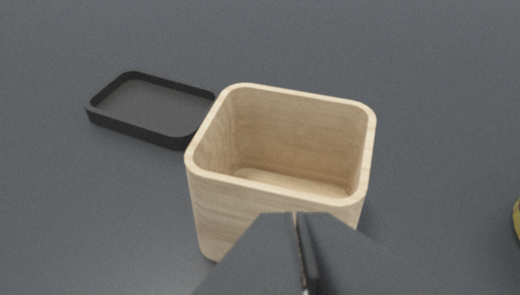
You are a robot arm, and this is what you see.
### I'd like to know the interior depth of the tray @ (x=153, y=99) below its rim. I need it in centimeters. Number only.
0.8

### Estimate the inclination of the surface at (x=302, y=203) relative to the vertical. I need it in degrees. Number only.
0

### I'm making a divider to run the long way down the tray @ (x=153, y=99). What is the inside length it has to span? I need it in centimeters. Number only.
8.0

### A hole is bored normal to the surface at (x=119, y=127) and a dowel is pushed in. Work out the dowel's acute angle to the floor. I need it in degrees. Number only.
0

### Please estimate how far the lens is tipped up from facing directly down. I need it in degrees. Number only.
47

